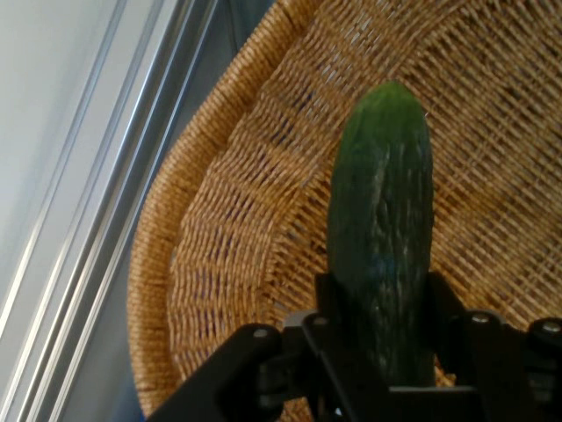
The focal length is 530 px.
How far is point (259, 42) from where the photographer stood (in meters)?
0.251

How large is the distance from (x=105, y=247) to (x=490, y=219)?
0.262m

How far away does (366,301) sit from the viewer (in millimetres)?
162

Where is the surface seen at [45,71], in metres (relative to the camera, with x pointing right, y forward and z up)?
(-0.165, 0.375, 0.097)

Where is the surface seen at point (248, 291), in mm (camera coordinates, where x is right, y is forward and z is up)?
(-18, 289, -44)

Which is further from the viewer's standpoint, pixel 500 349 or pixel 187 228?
pixel 187 228

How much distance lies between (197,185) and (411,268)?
139mm

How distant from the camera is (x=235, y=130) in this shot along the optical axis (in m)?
0.268

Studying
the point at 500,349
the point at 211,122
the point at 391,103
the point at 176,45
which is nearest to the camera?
the point at 500,349

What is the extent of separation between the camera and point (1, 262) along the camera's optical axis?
0.396m

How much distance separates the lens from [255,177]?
0.918 ft

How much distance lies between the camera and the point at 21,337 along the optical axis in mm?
400

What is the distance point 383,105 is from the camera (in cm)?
16.2

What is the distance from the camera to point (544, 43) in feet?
0.864

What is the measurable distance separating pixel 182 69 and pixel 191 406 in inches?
12.07

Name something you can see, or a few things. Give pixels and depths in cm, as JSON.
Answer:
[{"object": "cucumber", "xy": [383, 228], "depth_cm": 15.9}]

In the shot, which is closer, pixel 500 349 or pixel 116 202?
pixel 500 349

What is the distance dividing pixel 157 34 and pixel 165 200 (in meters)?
0.159
